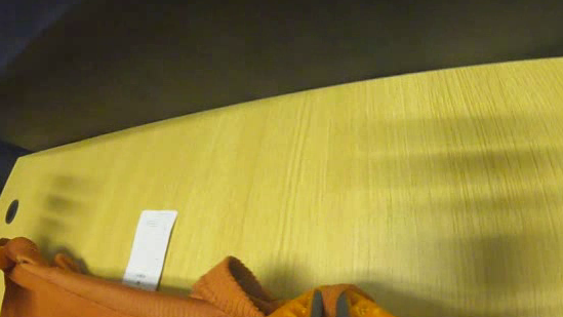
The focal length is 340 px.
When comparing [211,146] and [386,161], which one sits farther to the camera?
[211,146]

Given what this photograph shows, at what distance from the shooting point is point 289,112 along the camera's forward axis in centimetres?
30.5

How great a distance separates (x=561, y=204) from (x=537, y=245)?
0.038 meters

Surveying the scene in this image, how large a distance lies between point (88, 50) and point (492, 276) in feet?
1.274

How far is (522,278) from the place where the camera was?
0.147 metres

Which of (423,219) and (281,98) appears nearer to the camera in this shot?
(423,219)

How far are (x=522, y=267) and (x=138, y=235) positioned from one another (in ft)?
1.031

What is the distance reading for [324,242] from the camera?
21.8cm

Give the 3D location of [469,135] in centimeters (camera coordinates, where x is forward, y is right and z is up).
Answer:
(21.8, 14.0, 1.9)

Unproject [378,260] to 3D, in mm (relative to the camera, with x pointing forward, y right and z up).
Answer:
(195, 61, -75)

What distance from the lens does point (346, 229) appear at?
217 millimetres

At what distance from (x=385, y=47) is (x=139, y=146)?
298 mm

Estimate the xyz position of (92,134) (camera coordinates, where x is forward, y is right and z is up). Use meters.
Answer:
(0.421, -0.276, 0.036)

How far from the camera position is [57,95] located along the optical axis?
13.12 inches

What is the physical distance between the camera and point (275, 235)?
0.235 metres

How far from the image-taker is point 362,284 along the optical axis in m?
0.190

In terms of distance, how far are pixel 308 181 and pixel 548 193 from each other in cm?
17.9

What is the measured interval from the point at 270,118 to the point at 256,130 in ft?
0.061

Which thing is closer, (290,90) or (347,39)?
(347,39)

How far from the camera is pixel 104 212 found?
1.088ft

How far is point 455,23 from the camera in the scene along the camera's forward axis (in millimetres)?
216
